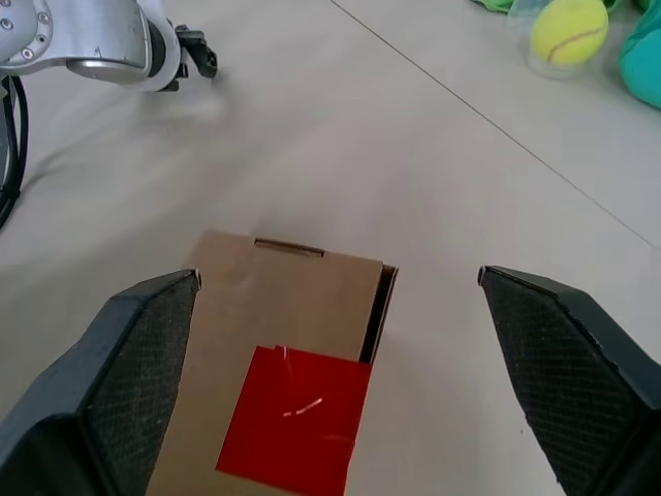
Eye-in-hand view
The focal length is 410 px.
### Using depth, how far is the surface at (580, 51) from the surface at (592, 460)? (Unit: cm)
~41.6 centimeters

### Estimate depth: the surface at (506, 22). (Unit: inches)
~18.2 inches

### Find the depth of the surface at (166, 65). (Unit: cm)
~30.3 centimeters

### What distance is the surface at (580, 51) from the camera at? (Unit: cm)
~36.5 centimeters

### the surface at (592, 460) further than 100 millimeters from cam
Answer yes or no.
no

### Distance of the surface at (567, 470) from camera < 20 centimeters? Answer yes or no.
yes

